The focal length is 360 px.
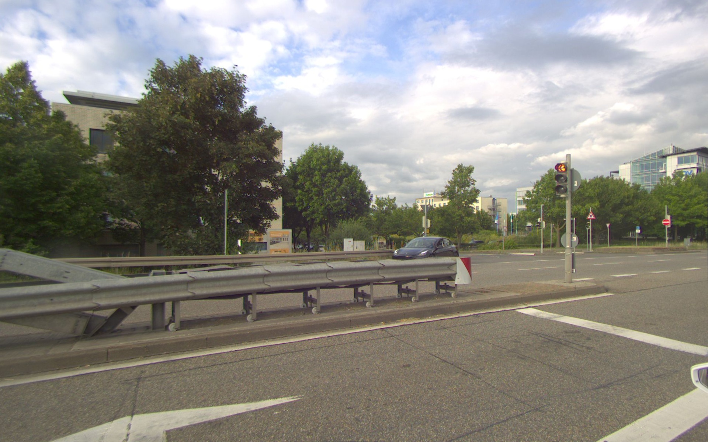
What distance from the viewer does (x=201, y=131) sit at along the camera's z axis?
15514 millimetres

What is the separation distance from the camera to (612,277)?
11.2m

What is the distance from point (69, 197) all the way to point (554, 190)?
76.4 ft

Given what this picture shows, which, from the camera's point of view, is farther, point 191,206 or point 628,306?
point 191,206

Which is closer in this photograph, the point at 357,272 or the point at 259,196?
the point at 357,272

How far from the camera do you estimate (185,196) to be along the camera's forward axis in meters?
16.3

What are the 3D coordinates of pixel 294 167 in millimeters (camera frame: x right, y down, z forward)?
(-7500, -6521, 43392)

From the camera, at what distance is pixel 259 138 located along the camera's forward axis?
17.4 metres

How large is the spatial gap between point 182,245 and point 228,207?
8.10ft

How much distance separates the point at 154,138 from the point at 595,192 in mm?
58521

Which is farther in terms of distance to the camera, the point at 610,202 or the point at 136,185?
the point at 610,202

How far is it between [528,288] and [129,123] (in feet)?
48.2

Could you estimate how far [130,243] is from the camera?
31.9m

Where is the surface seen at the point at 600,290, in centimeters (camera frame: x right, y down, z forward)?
(578, 153, 862)

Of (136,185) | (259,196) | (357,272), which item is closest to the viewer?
(357,272)

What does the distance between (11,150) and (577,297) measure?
25009mm

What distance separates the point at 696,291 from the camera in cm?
876

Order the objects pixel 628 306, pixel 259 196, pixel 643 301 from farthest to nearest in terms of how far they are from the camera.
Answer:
pixel 259 196
pixel 643 301
pixel 628 306

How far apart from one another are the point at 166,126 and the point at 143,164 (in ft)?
8.30

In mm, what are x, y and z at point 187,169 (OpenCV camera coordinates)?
(-7222, -2222, 15488)

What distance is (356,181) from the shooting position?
42682mm

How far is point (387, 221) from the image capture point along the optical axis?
65.5m

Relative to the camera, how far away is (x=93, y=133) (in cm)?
3634
